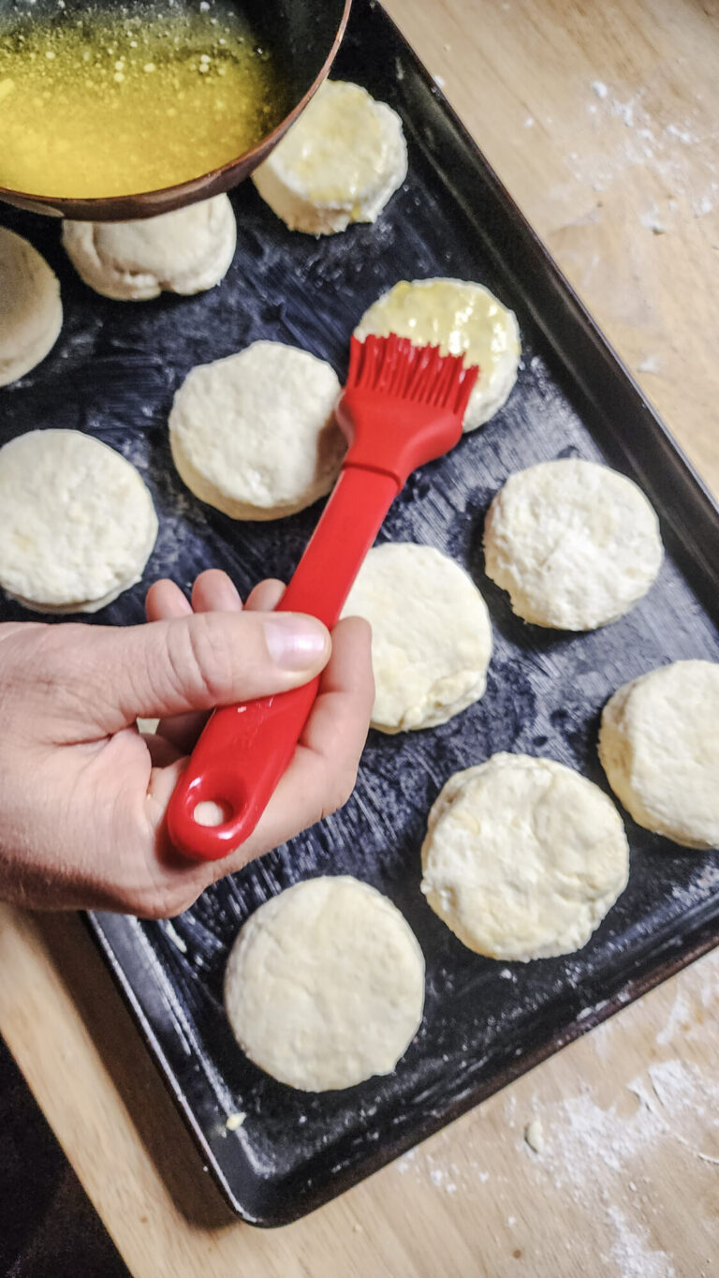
Width-wise, the raw biscuit dough round at [523, 856] comes in at 6.5 cm.
A ruler laid along the red silicone pastry brush would read about 16.7 cm.
The estimated width of the unbaked biscuit at [325, 986] is 6.2 cm.
The brush head at [402, 404] has a width of 4.0 cm.
